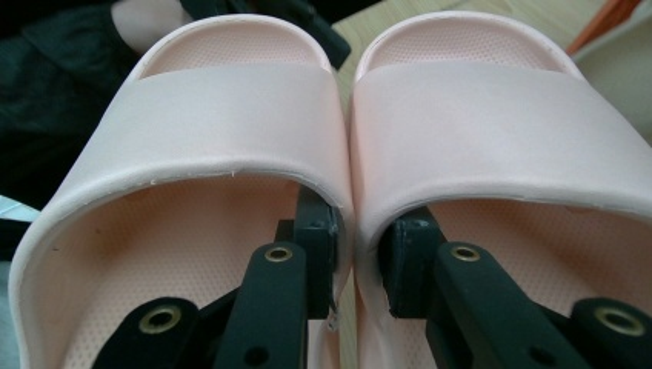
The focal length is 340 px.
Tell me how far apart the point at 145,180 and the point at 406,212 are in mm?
63

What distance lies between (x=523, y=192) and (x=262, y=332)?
6.0 cm

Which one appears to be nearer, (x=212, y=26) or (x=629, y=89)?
(x=212, y=26)

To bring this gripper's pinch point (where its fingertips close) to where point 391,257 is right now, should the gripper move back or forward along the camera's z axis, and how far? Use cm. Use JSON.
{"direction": "back", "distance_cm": 3.3}

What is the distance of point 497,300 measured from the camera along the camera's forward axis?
0.054 meters

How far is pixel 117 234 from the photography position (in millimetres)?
133

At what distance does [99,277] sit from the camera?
0.127 meters

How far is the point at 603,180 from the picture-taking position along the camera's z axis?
72mm

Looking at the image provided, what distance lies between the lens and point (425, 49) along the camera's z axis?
169 mm

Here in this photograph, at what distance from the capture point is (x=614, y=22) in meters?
0.243

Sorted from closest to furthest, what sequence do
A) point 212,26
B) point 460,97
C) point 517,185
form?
point 517,185
point 460,97
point 212,26

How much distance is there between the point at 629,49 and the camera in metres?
0.214

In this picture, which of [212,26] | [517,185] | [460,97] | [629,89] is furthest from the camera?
[629,89]

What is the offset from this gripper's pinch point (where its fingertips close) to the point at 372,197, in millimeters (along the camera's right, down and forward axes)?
(3, -3, -26)

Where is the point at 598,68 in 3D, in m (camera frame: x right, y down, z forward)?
(0.178, -0.075, 0.216)

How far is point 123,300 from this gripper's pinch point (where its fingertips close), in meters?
0.097

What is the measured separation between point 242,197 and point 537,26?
0.335 meters

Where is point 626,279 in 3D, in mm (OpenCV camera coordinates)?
(91, 29, 100)

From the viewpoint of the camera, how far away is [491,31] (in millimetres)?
166

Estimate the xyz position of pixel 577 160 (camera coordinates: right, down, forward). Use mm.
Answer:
(58, -5, 77)

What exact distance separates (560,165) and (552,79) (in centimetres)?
6.2

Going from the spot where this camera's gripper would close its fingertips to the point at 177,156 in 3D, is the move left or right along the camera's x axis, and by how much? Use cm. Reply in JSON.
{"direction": "left", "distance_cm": 4.5}

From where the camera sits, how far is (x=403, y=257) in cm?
7.4

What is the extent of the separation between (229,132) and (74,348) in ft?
0.303

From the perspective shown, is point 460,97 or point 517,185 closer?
point 517,185

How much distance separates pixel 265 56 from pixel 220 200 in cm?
8.2

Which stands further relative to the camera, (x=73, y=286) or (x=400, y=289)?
(x=73, y=286)
